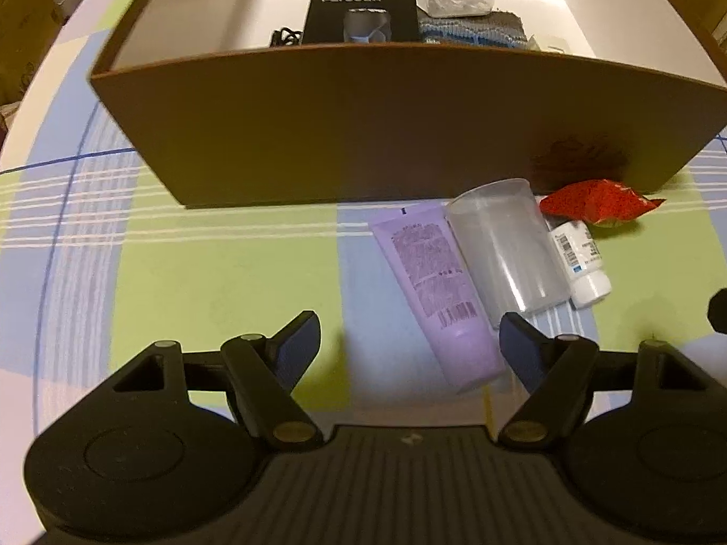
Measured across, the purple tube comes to 1.3 inches.
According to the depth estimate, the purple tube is 8.3 inches from the camera.
